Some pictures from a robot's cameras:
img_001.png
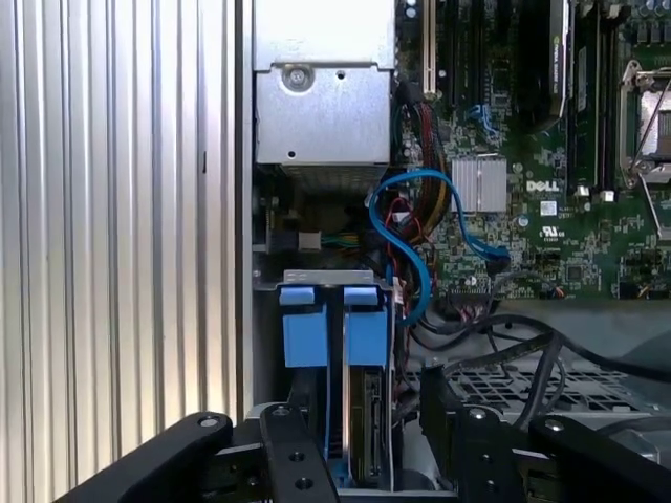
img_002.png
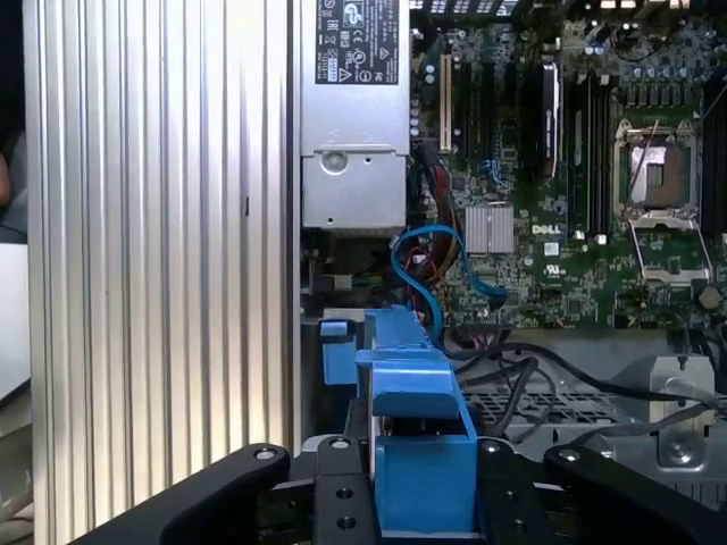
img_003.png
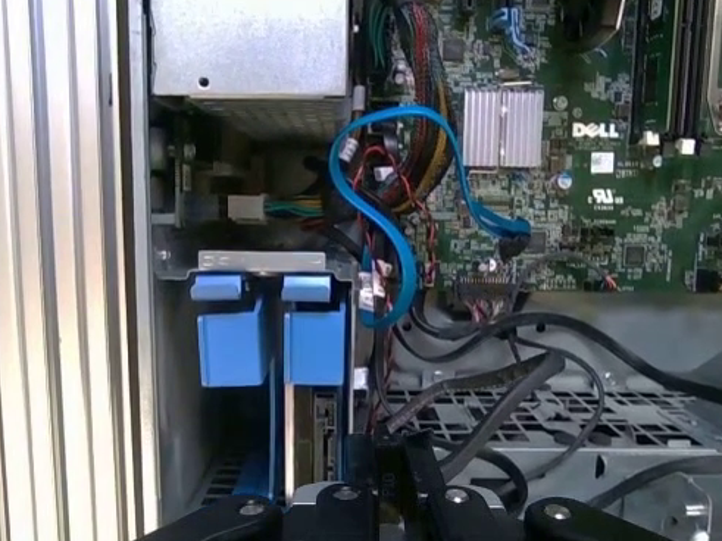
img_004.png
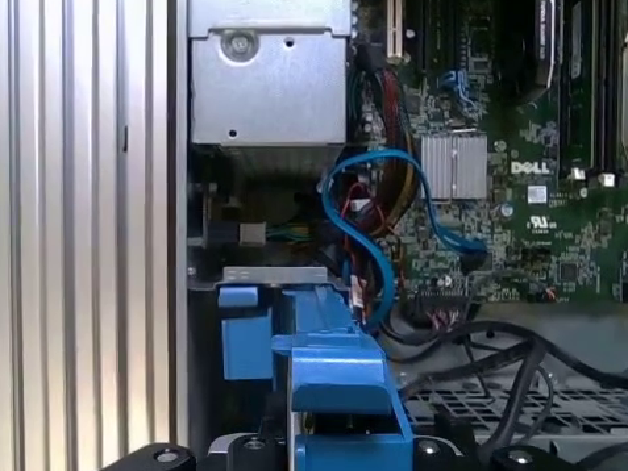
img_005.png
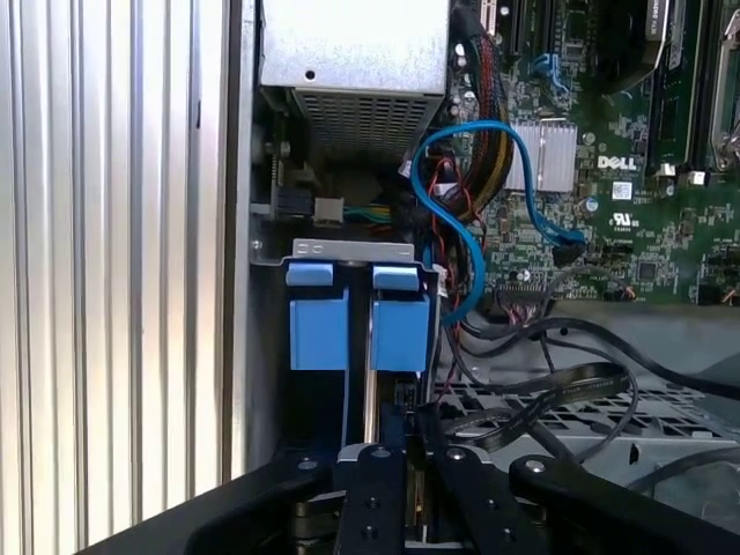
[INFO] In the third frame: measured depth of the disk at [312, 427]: 211 mm
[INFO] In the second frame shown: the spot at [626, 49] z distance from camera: 404 mm
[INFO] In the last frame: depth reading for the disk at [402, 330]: 168 mm
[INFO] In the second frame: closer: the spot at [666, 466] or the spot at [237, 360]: the spot at [666, 466]
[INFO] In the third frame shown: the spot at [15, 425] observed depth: 344 mm
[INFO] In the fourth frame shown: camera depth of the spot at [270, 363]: 218 mm
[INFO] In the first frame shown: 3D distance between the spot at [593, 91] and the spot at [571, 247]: 121 mm
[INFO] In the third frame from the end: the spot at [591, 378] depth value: 354 mm
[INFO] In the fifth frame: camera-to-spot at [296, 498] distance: 95 mm
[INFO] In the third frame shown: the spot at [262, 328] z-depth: 207 mm
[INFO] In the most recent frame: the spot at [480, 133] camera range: 234 mm
